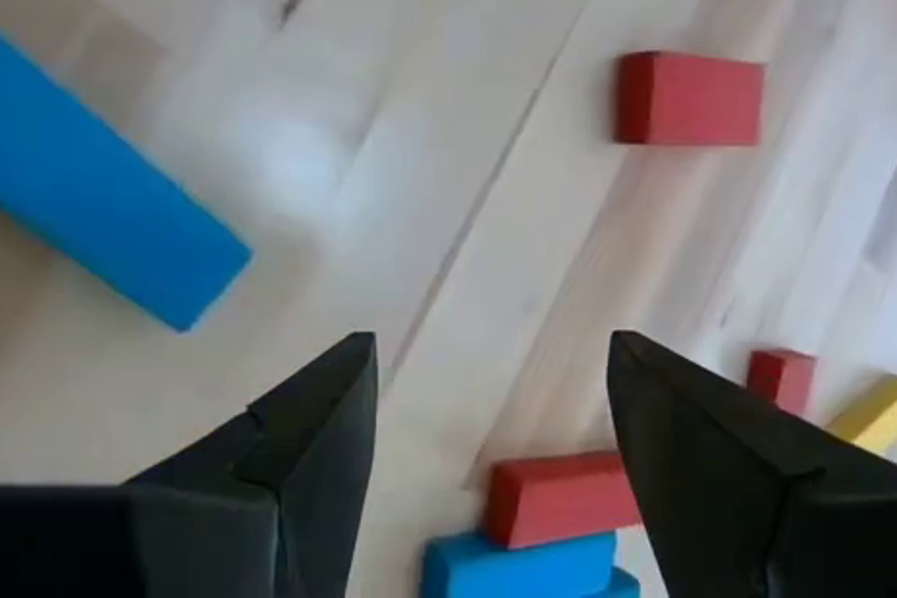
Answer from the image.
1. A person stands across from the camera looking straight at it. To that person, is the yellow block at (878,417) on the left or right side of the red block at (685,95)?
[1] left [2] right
1
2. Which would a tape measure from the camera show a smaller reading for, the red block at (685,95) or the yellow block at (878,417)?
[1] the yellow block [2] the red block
2
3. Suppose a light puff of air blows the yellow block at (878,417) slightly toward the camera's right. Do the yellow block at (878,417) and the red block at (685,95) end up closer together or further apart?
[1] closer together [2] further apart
2
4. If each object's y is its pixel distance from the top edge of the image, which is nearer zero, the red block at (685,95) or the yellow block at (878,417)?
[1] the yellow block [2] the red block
2
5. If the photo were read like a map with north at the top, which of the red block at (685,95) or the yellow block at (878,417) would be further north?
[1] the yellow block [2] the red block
2
